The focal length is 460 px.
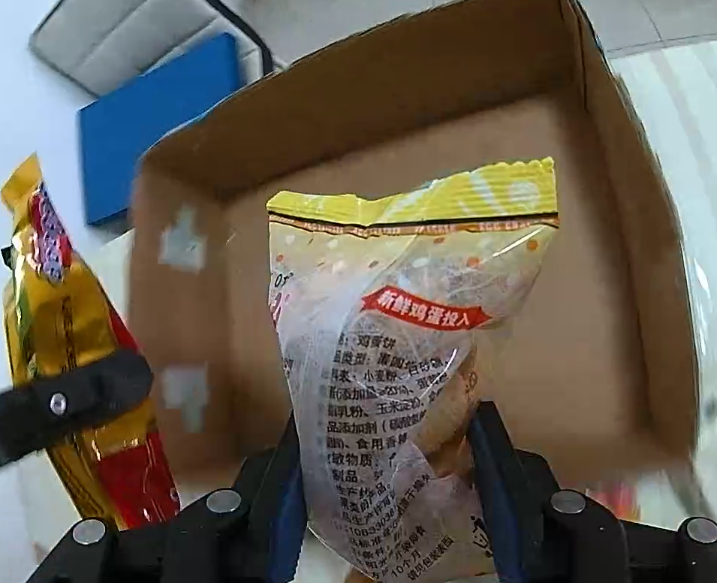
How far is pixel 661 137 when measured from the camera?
25.3 centimetres

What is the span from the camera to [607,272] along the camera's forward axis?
9.92 inches

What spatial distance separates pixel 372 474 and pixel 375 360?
2.7 cm

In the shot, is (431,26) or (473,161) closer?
(431,26)

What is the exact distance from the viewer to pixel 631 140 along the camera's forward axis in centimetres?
17.4

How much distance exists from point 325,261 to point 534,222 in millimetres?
47

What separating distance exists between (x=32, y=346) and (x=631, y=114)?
10.14 inches

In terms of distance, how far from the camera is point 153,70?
3.003 ft

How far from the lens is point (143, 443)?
0.18 meters

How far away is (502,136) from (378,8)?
129.2cm

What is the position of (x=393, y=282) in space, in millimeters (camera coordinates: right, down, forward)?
(7, -2, 96)

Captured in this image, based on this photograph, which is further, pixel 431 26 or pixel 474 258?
pixel 431 26

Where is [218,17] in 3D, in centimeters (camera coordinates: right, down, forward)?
(-30.2, -56.7, 81.4)

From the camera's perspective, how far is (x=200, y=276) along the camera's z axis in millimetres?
376

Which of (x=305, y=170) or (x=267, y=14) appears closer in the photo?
(x=305, y=170)

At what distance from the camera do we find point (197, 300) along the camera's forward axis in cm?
36.9

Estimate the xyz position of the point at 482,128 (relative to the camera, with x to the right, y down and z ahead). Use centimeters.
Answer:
(8.7, -11.7, 30.9)

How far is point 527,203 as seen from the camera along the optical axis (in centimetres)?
9.4

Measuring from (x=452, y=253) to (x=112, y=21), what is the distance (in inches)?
41.02

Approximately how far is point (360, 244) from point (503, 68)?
0.22 m

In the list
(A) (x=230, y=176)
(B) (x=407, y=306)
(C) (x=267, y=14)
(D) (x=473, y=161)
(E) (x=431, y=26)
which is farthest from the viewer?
(C) (x=267, y=14)

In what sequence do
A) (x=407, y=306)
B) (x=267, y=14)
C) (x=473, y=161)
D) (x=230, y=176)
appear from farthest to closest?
1. (x=267, y=14)
2. (x=230, y=176)
3. (x=473, y=161)
4. (x=407, y=306)

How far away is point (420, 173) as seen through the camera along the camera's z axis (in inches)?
12.99
